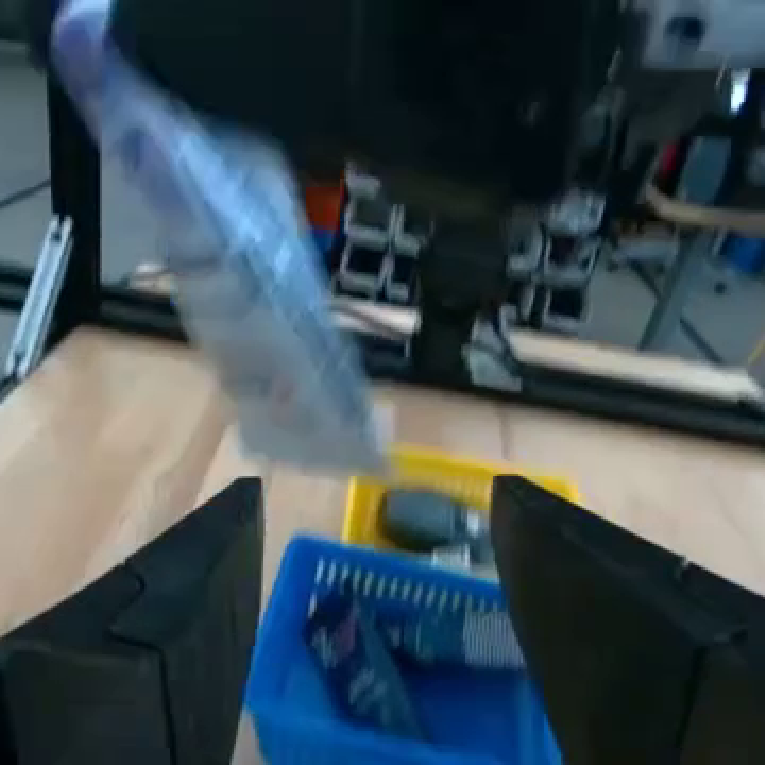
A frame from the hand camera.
> keeping the gripper still, which horizontal direction in the frame should the blue bin at (479, 704) go to line up with it?
[a] right [b] left
[b]
> Is the yellow bin at (426, 468) to the right or left of the gripper in the image?
[a] right [b] left
[a]
> Does a 0.34 meters forward stroke of the gripper leave the fingertips short of the blue bin at (479, 704)?
[a] Yes [b] No
[b]
